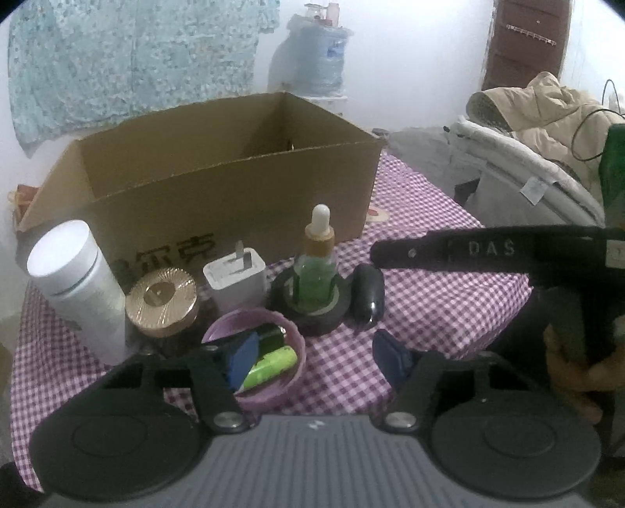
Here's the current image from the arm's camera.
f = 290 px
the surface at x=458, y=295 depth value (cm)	27.8
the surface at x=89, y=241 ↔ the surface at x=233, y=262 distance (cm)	11.2
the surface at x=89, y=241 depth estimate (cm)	14.4
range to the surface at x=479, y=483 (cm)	3.5
